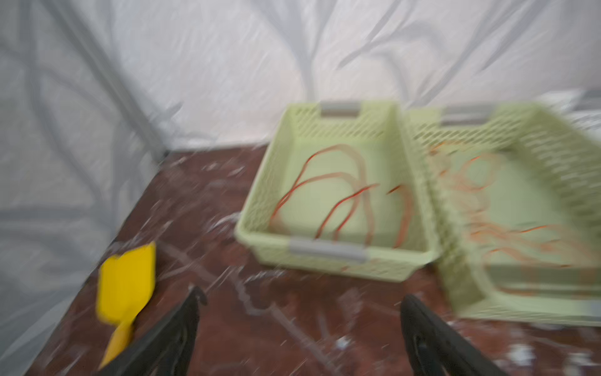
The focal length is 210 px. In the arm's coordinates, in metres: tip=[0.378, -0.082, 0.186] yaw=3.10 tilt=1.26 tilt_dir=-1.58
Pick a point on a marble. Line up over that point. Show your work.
Marble: pixel (297, 323)
Where the gripper would land: (314, 369)
Error right in the image ≈ -0.018 m
Error up in the image ≈ 0.040 m
Image right, in the arm's axes = (cos(yaw), sin(yaw)) = (cos(3.10), sin(3.10)) = (-0.999, 0.042)
Image up, in the arm's axes = (-sin(yaw), cos(yaw)) = (-0.042, -0.999)
Move = error right × image right + error up × image up = -0.018 × (-0.999, 0.042) + 0.040 × (-0.042, -0.999) = (0.016, -0.041) m
New position = tip + move = (0.378, -0.082) + (0.016, -0.041) = (0.394, -0.123) m
Length of the move = √(0.016² + (-0.041)²) = 0.044 m
Lined up before the move (within 0.02 m)? 0.044 ≥ 0.02, so no
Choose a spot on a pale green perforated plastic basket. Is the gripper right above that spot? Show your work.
Pale green perforated plastic basket: pixel (315, 126)
Where the gripper would land: (314, 369)
Error right in the image ≈ 0.029 m
Error up in the image ≈ 0.364 m
Image right, in the arm's axes = (cos(yaw), sin(yaw)) = (cos(3.10), sin(3.10)) = (-0.999, 0.042)
Image up, in the arm's axes = (-sin(yaw), cos(yaw)) = (-0.042, -0.999)
Move = error right × image right + error up × image up = 0.029 × (-0.999, 0.042) + 0.364 × (-0.042, -0.999) = (-0.044, -0.362) m
New position = tip + move = (0.378, -0.082) + (-0.044, -0.362) = (0.334, -0.444) m
Length of the move = √((-0.044)² + (-0.362)²) = 0.365 m
Lined up (within 0.02 m)? 0.365 ≥ 0.02, so no
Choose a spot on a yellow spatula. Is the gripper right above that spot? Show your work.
Yellow spatula: pixel (126, 279)
Where the gripper would land: (314, 369)
Error right in the image ≈ -0.251 m
Error up in the image ≈ 0.094 m
Image right, in the arm's axes = (cos(yaw), sin(yaw)) = (cos(3.10), sin(3.10)) = (-0.999, 0.042)
Image up, in the arm's axes = (-sin(yaw), cos(yaw)) = (-0.042, -0.999)
Move = error right × image right + error up × image up = -0.251 × (-0.999, 0.042) + 0.094 × (-0.042, -0.999) = (0.247, -0.104) m
New position = tip + move = (0.378, -0.082) + (0.247, -0.104) = (0.625, -0.186) m
Length of the move = √(0.247² + (-0.104)²) = 0.268 m
Lined up (within 0.02 m)? 0.268 ≥ 0.02, so no
